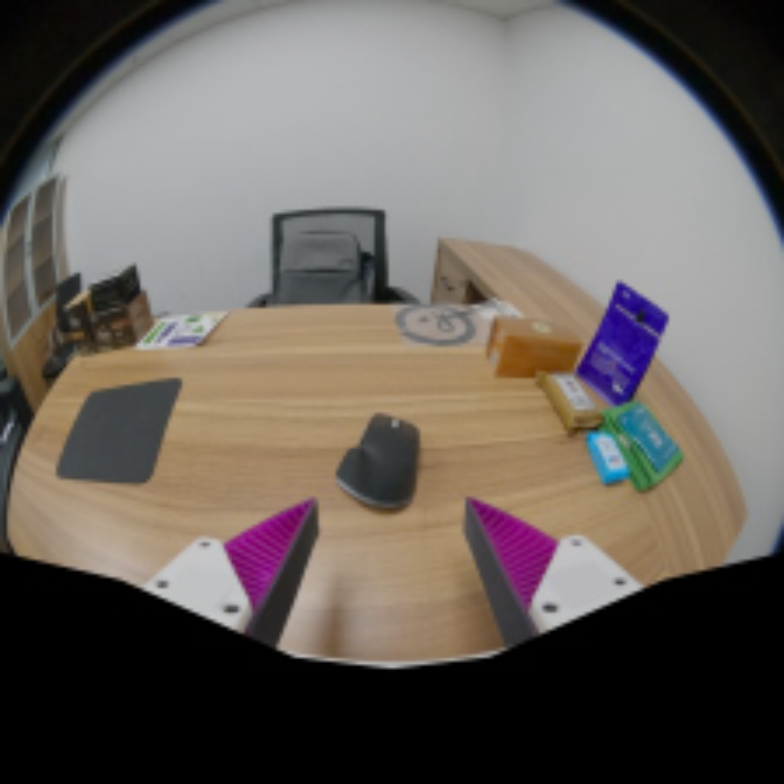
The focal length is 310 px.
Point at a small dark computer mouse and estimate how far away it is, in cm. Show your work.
Position in the image: (379, 470)
Edges: (356, 448), (416, 478)
Apparent size = sqrt((416 - 356)^2 + (478 - 448)^2) = 67 px
Actual size: about 6.6 cm
Distance from the camera = focal length * actual size / apparent size = 310 * 6.6 / 67 = 30.5 cm
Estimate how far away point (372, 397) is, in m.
0.420
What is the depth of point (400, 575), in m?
0.239
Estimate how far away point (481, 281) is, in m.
0.860
